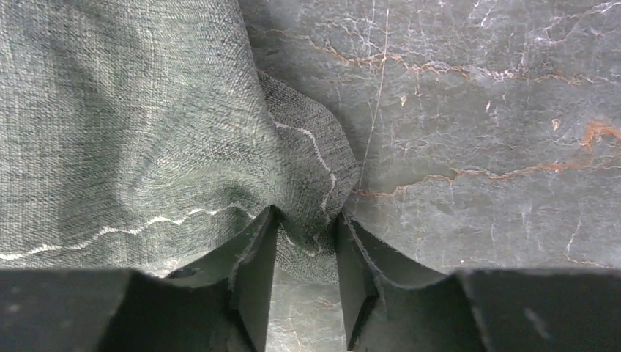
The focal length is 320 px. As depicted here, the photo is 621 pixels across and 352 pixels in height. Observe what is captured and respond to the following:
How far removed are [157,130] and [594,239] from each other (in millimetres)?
216

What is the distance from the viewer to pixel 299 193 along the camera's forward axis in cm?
13.7

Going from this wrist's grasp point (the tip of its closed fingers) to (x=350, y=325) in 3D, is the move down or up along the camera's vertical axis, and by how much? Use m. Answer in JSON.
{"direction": "down", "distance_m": 0.033}

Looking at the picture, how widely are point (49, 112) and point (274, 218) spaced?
0.101m

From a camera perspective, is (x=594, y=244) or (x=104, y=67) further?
(x=594, y=244)

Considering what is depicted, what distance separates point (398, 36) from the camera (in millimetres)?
142

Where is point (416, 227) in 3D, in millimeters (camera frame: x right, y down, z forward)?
(53, 25, 155)

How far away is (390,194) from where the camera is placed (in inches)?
6.02

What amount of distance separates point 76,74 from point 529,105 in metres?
0.199

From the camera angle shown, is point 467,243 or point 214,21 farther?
point 467,243

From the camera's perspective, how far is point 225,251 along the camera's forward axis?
0.091 meters

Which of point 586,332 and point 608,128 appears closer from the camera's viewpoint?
point 586,332

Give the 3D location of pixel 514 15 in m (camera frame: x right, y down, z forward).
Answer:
(0.092, -0.072, 0.140)

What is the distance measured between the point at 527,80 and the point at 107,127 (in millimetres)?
191

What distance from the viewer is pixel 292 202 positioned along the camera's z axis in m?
0.138

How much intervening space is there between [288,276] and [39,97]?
0.131 meters

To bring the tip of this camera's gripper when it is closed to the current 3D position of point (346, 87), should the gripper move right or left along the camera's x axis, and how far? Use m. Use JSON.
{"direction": "right", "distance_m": 0.019}

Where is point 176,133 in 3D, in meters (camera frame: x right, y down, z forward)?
(-0.058, -0.019, 0.138)

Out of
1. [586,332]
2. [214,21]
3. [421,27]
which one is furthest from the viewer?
[421,27]

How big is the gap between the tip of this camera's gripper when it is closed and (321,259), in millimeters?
25

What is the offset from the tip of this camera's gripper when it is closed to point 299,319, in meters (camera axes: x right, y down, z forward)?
(-0.003, 0.057, 0.014)

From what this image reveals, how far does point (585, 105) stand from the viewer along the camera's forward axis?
14.6 cm

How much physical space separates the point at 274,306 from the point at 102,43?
143mm

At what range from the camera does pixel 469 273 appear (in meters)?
0.035

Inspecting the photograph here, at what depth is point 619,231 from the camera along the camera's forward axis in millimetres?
154

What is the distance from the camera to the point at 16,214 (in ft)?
0.423

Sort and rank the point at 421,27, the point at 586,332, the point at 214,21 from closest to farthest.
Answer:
the point at 586,332
the point at 214,21
the point at 421,27
